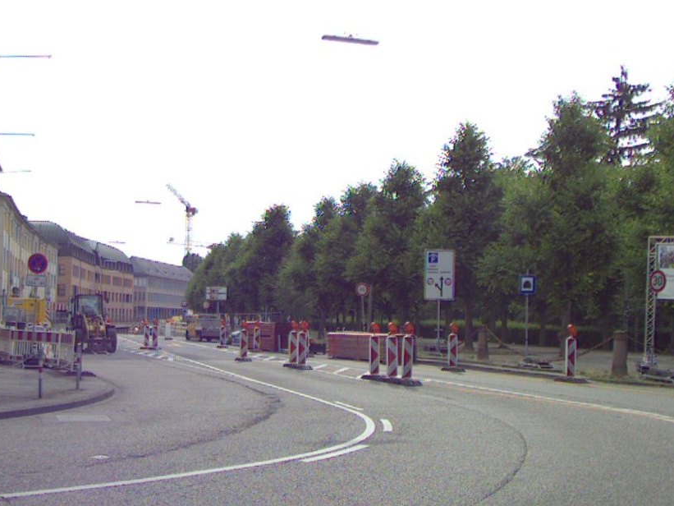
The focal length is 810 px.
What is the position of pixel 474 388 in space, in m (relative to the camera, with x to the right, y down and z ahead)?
(2.93, 2.90, 18.75)

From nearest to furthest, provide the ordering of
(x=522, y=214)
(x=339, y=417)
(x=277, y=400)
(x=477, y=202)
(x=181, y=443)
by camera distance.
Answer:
(x=181, y=443) → (x=339, y=417) → (x=277, y=400) → (x=522, y=214) → (x=477, y=202)

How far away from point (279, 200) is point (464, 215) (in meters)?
35.6

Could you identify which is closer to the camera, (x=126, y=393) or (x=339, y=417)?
(x=339, y=417)

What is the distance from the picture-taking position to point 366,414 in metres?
12.9

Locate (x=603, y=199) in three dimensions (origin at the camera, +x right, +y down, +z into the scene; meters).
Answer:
(10.71, -2.05, 36.78)

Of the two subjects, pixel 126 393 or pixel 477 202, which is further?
pixel 477 202

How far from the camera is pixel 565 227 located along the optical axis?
3548cm

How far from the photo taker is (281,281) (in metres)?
69.1

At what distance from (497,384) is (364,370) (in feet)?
14.8

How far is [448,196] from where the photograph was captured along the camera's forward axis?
43.2 m

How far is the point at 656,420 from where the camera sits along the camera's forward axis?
44.1ft

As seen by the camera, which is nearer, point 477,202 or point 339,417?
point 339,417

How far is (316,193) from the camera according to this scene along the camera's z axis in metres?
63.8

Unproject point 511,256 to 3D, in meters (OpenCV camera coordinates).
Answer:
(7.10, 0.22, 36.66)

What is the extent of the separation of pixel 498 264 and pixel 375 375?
16812 mm

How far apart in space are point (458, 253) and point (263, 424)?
31.1m

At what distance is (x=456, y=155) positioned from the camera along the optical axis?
143ft

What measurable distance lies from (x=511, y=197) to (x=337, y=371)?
1660 centimetres

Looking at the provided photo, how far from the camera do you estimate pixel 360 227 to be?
49.2 metres

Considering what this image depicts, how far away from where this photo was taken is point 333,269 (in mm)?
55126

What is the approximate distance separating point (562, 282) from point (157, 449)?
30.7 m

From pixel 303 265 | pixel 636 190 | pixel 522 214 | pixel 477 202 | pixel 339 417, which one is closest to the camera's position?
pixel 339 417
